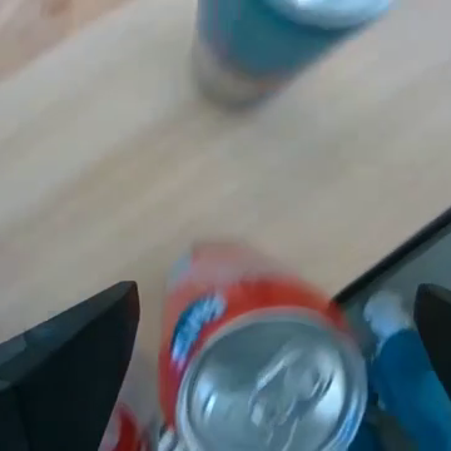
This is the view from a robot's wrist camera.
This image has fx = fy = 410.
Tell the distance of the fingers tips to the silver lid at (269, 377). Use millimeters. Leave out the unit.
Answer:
21
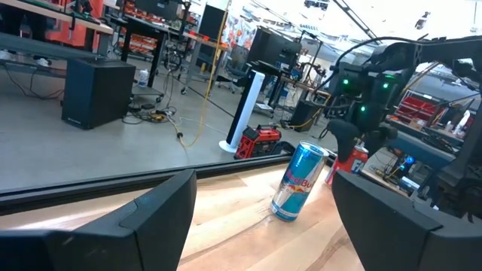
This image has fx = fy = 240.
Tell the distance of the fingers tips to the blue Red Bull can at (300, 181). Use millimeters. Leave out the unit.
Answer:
294
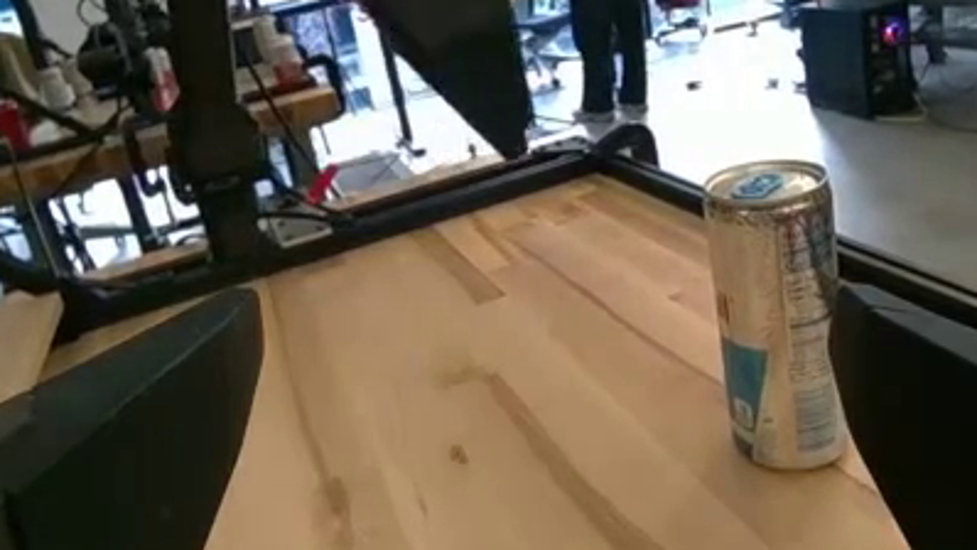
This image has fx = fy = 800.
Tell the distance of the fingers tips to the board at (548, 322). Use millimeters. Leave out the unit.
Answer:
446
